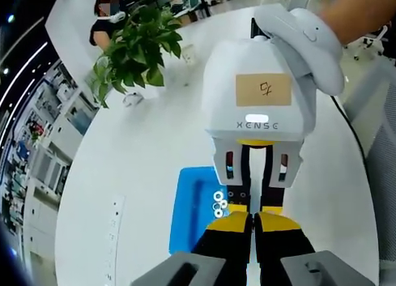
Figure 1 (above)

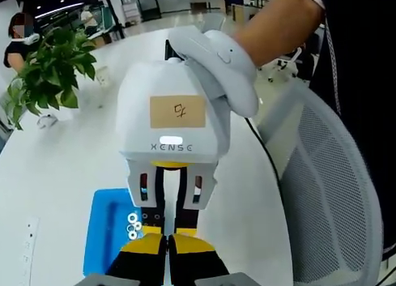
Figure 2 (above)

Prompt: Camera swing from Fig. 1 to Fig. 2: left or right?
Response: right

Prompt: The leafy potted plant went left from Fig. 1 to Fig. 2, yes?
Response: yes

